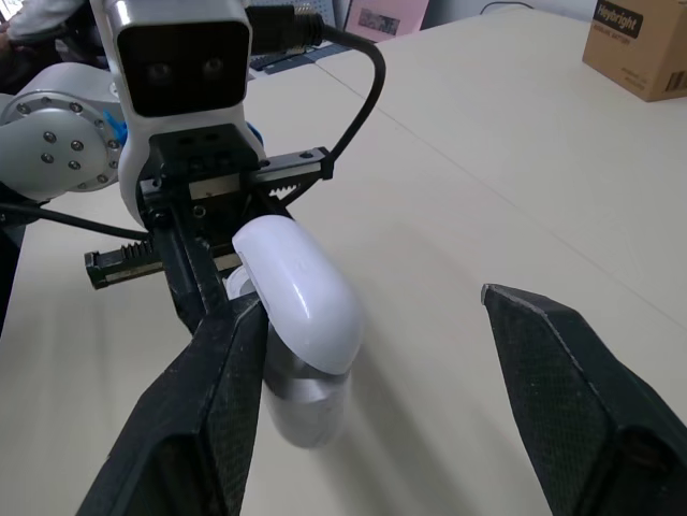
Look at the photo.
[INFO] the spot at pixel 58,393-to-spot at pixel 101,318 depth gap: 45 millimetres
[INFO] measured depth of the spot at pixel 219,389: 63 millimetres
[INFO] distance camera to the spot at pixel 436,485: 206 millimetres
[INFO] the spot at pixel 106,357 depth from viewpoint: 289 millimetres
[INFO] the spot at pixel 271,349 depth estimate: 86 millimetres
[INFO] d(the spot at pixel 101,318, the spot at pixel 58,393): 62 millimetres
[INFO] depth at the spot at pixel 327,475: 215 millimetres
